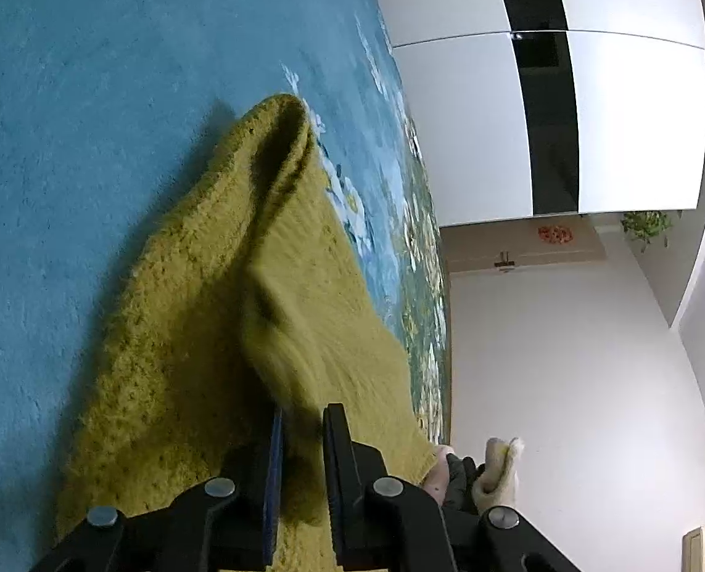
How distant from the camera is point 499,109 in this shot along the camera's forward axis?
5.269 feet

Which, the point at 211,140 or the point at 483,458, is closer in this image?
the point at 211,140

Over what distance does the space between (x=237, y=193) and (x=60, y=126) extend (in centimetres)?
8.6

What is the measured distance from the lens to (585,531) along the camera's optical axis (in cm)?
156.4

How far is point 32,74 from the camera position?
79mm

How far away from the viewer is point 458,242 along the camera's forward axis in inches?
145.38

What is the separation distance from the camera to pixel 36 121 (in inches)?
3.29

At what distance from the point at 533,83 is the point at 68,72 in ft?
6.299

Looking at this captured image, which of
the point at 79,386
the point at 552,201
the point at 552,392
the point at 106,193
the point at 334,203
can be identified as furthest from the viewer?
the point at 552,392

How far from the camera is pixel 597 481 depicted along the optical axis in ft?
5.771

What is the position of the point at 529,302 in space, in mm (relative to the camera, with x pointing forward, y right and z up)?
(2954, 1509, -118)

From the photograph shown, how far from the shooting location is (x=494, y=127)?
1.684 m

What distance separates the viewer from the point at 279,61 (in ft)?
0.915

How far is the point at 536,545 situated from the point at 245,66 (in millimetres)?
288

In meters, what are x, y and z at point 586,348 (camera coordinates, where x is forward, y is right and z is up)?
(2.470, 1.815, -0.432)

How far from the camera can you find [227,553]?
0.206 feet

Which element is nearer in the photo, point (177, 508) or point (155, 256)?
point (177, 508)

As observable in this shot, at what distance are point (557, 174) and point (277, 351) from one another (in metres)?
2.125

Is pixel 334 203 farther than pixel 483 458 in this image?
No

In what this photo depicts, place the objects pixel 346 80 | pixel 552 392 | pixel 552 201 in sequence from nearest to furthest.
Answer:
1. pixel 346 80
2. pixel 552 201
3. pixel 552 392

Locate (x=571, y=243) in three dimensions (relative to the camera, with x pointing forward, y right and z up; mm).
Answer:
(3193, 2127, 442)

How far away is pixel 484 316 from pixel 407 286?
2.534 meters

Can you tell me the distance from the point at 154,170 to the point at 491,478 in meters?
0.685
